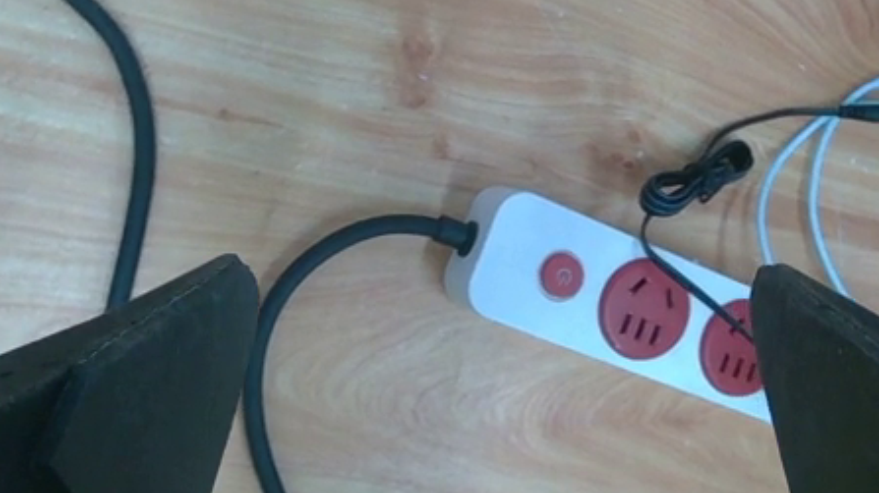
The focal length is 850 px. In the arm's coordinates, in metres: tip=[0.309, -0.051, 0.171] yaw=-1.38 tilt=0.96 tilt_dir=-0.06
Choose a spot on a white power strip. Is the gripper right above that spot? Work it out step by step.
White power strip: pixel (553, 275)
Where the gripper would land: (360, 234)
Error right in the picture ≈ 0.063 m
Error up in the picture ≈ -0.013 m
Picture right, in the arm's axes = (cos(yaw), sin(yaw)) = (cos(-1.38), sin(-1.38)) = (0.190, -0.982)
Picture up, in the arm's axes = (-sin(yaw), cos(yaw)) = (0.982, 0.190)
Move = error right × picture right + error up × picture up = 0.063 × (0.190, -0.982) + (-0.013) × (0.982, 0.190) = (-0.001, -0.064) m
Goal = tip + move = (0.309, -0.051) + (-0.001, -0.064) = (0.308, -0.115) m
Length of the move = √((-0.001)² + (-0.064)²) = 0.064 m
Lined up (within 0.02 m)? 0.064 ≥ 0.02, so no
